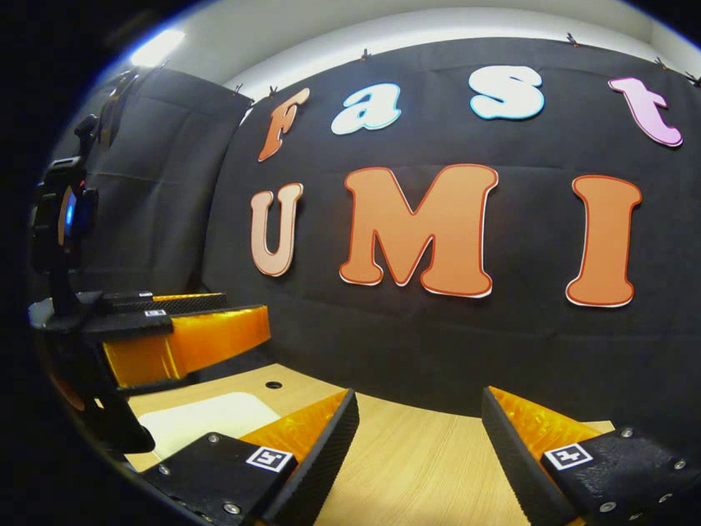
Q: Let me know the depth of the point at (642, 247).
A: ~28.6 centimeters
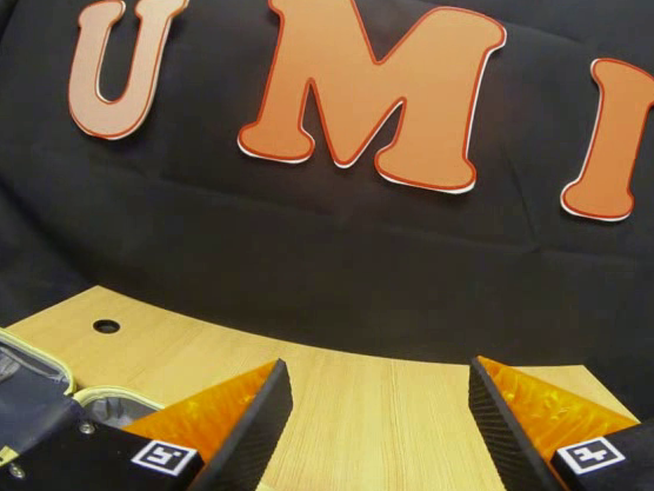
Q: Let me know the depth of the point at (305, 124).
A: ~51.3 centimeters
